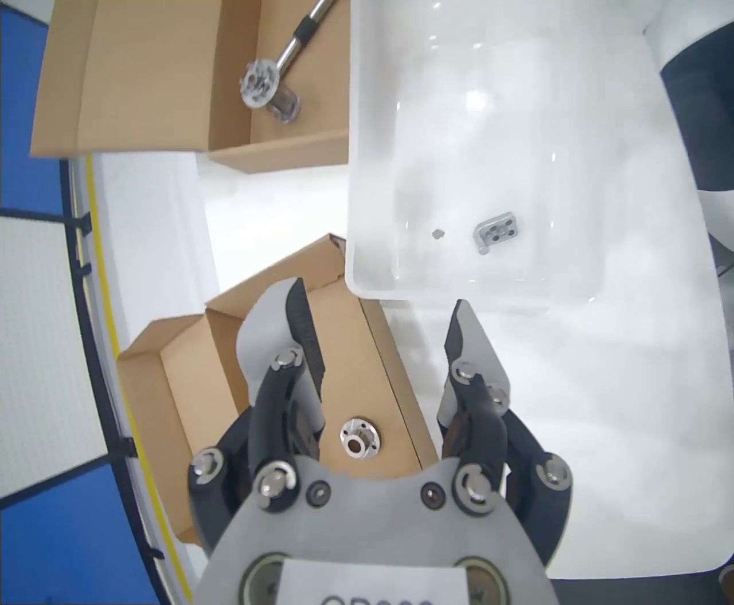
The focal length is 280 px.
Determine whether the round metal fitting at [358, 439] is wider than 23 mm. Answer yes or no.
yes
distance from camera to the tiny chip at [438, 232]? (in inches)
about 11.9 in
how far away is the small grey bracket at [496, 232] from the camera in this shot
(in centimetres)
about 28.0 cm
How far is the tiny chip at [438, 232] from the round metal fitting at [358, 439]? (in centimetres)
about 26.2 cm
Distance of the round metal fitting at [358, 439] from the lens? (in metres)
about 0.333 m
